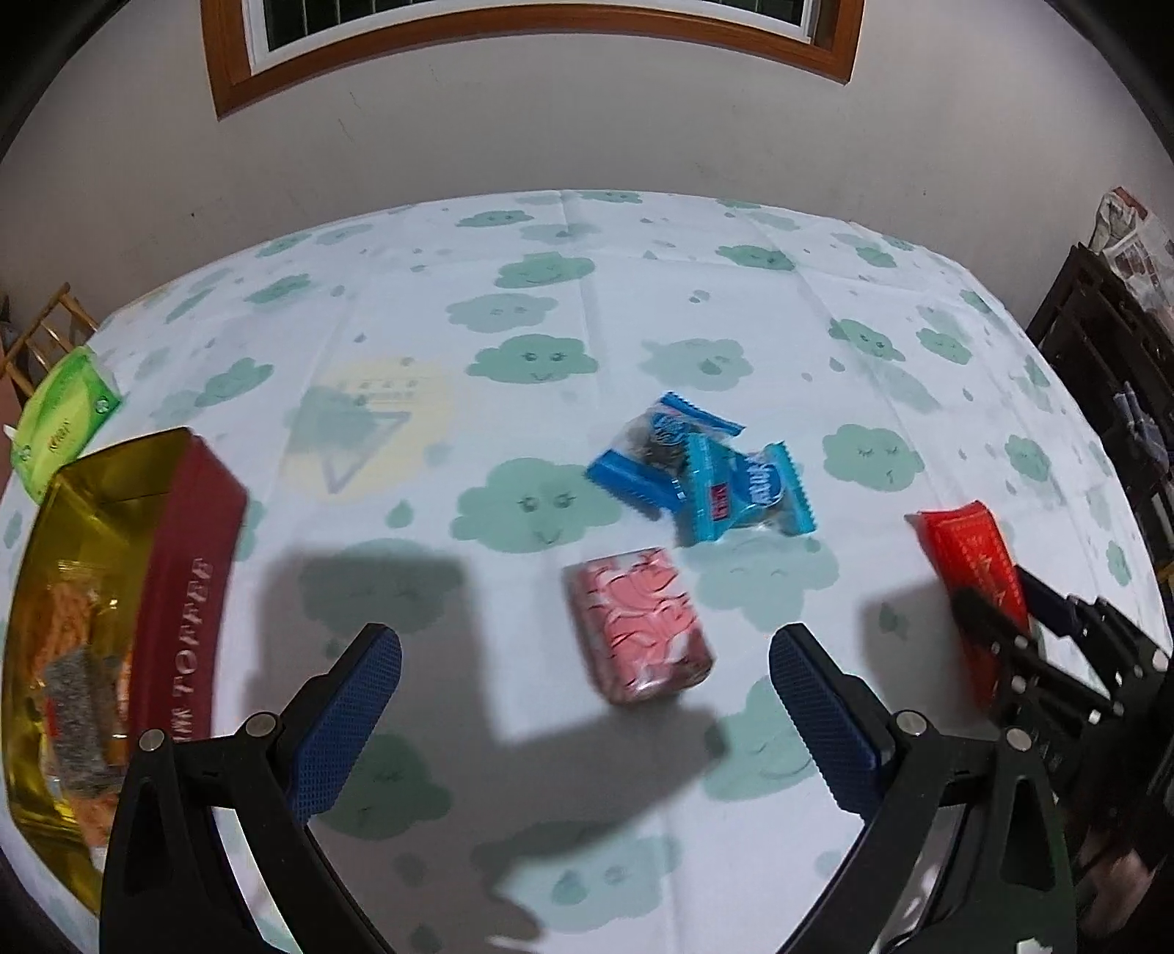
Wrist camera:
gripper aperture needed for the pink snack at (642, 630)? 3.7cm
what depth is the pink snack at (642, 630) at 13.4cm
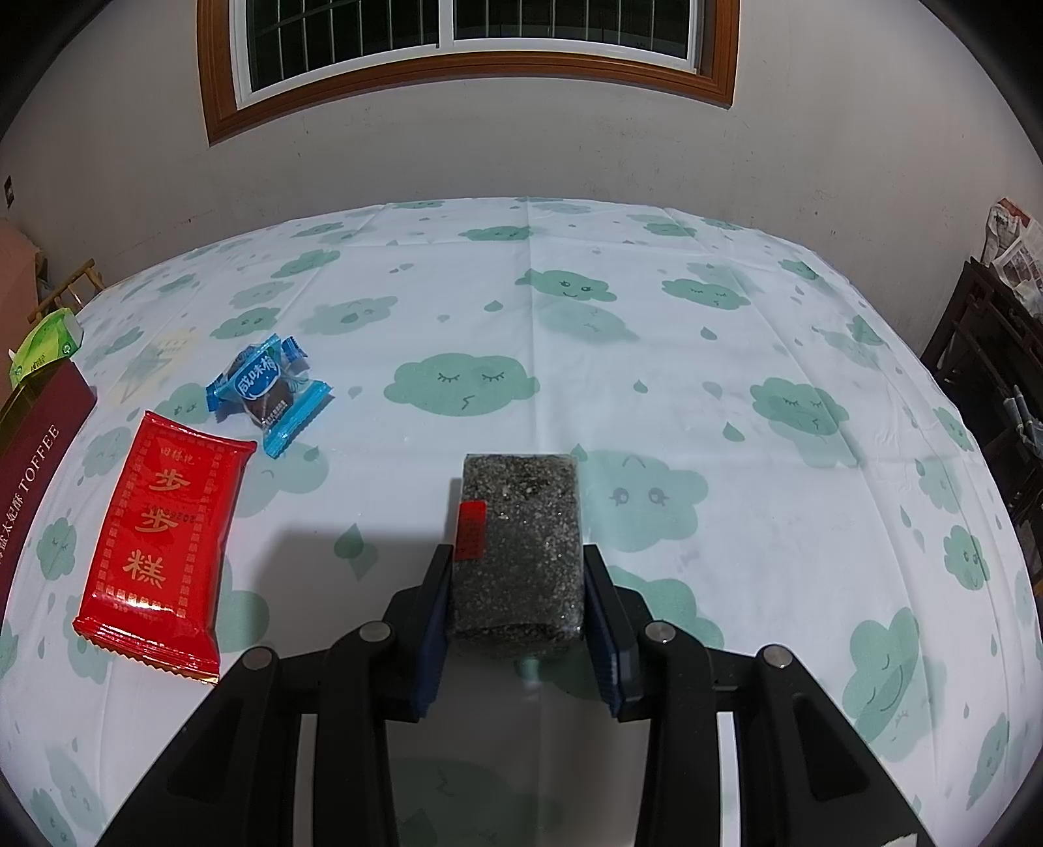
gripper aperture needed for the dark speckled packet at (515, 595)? 3.3cm
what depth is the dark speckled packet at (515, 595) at 9.5cm
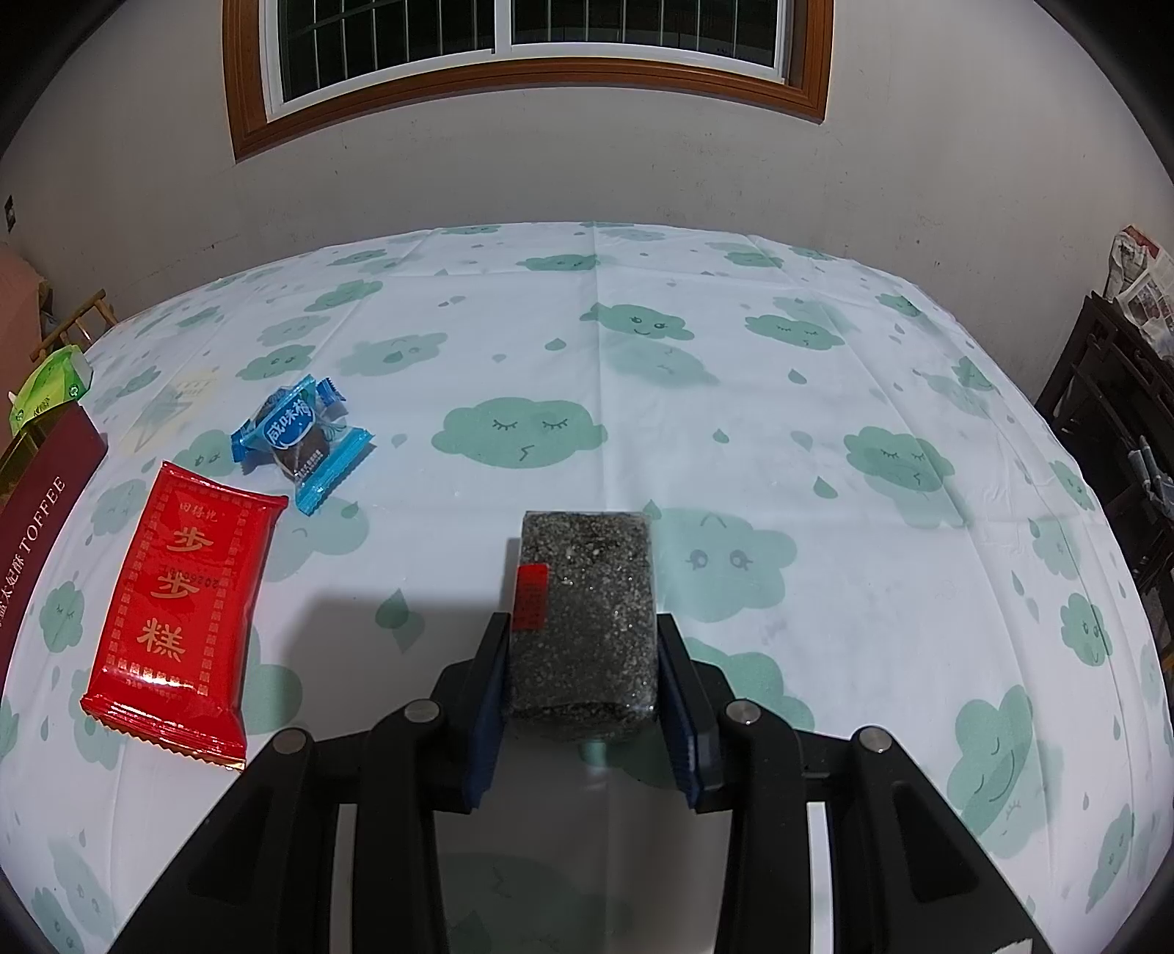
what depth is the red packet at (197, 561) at 11.4cm
